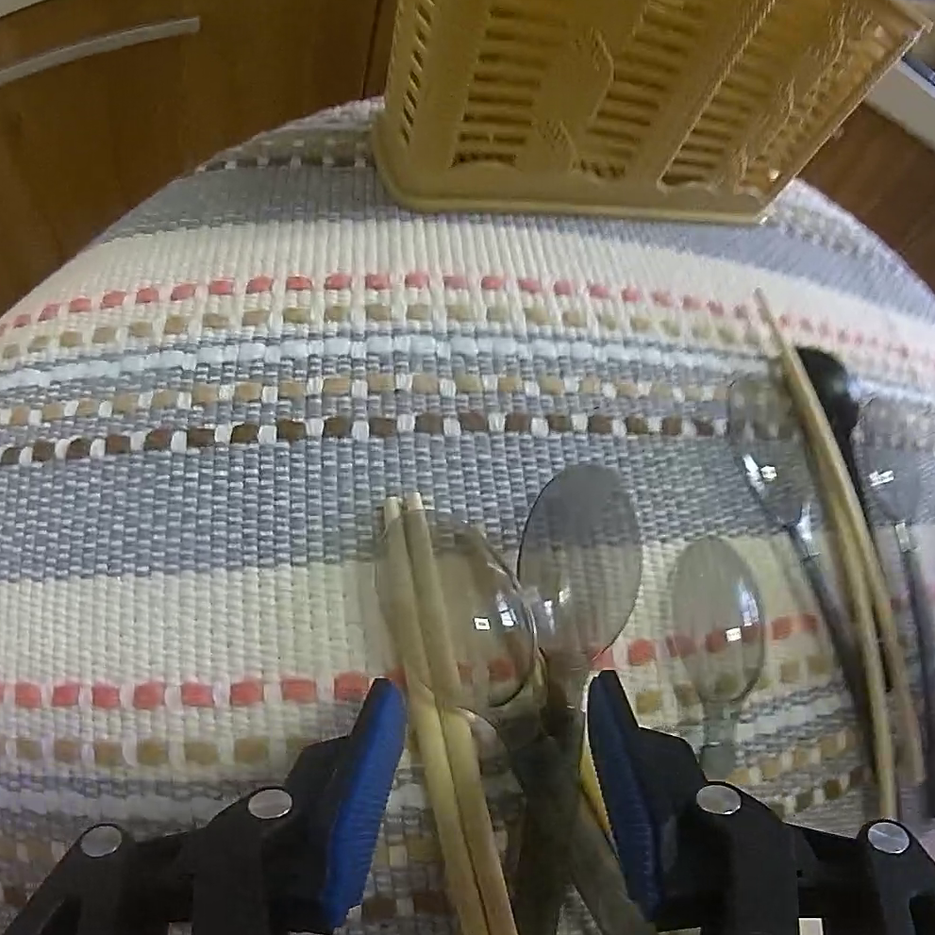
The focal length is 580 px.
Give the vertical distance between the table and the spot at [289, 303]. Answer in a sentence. It's 0.0 centimeters up.
